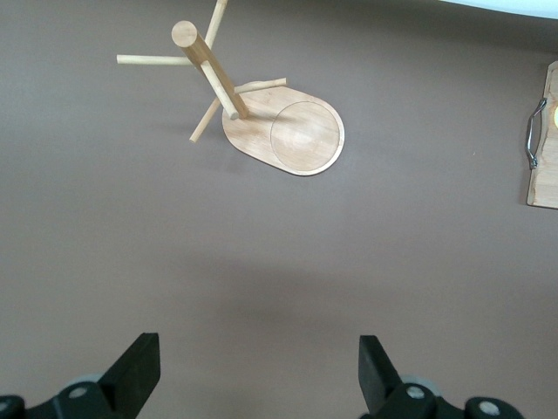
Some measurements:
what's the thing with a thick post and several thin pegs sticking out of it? a mug rack
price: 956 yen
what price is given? the price given is 956 yen.
For this image, determine the depth of the rack seen at (261, 113). Tell me briefly. Roughly 59.0 centimetres.
What's the depth to the spot at (338, 168)? Tell me briefly. 59.2 centimetres from the camera.
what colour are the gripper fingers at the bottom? black
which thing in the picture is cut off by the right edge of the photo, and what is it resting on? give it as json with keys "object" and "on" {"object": "wooden piece with a metal handle", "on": "grey surface"}
